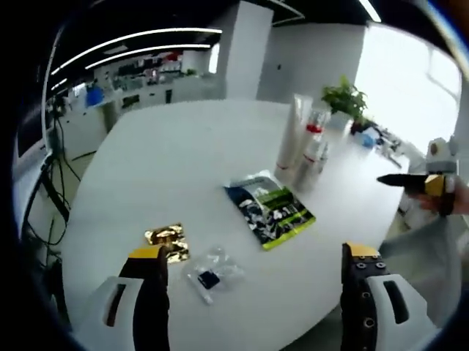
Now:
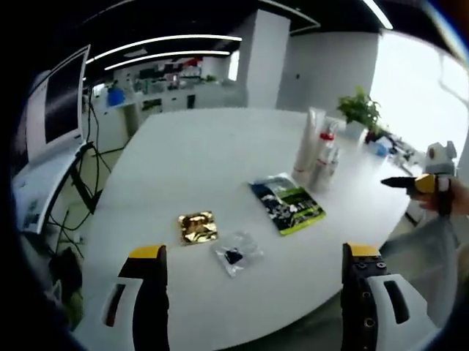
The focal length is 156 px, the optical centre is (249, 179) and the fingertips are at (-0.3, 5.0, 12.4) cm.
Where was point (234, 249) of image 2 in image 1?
[209, 271]
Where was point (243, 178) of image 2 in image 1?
[219, 181]
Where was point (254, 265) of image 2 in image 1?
[234, 288]
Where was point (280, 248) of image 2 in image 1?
[263, 266]
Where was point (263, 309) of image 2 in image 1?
[248, 338]
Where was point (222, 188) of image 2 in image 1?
[194, 193]
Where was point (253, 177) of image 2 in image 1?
[230, 178]
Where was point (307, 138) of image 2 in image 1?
[292, 131]
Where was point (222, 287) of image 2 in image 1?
[198, 316]
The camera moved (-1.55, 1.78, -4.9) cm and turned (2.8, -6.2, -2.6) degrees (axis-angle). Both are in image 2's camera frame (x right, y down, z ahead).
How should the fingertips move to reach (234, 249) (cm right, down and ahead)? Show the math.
Match in image 1: (209, 271)
Lens distortion: too large to triangulate
Estimated depth ~ 22.1 cm
Right of the camera ~ -2.3 cm
Down from the camera ~ 10.7 cm
From the fingertips = (right, down, depth) - fingertips = (-2.3, 10.7, 22.1) - (-0.3, 5.0, 12.4) = (-2.0, 5.7, 9.7) cm
If I closed now, would that point be between the fingertips? no
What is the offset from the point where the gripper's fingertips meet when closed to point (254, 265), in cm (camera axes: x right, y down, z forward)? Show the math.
Match in image 1: (234, 288)
Lens distortion: too large to triangulate
Estimated depth ~ 20.3 cm
Right of the camera ~ 0.7 cm
Down from the camera ~ 12.5 cm
From the fingertips = (right, down, depth) - fingertips = (0.7, 12.5, 20.3) - (-0.3, 5.0, 12.4) = (1.0, 7.5, 7.9) cm
If I closed now, would that point be between the fingertips? no
